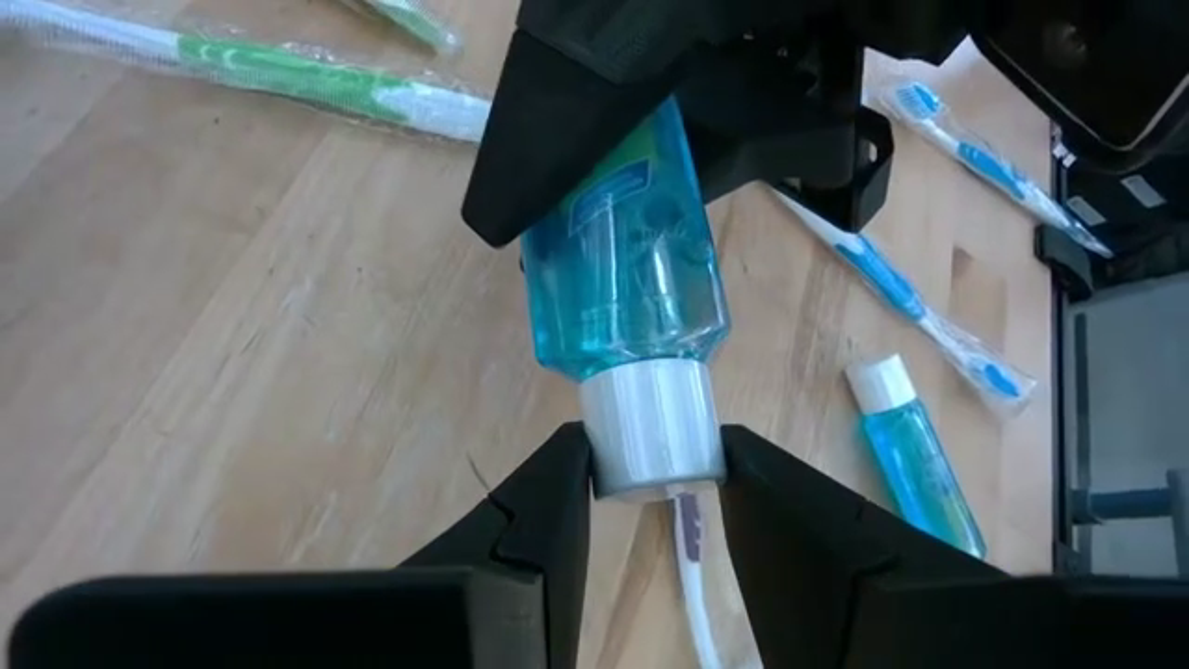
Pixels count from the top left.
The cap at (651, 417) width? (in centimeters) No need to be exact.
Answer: 2
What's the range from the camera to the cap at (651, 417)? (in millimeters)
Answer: 95
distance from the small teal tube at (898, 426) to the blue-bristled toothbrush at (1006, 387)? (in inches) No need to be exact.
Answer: 4
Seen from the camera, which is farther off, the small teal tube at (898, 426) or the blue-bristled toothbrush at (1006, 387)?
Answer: blue-bristled toothbrush
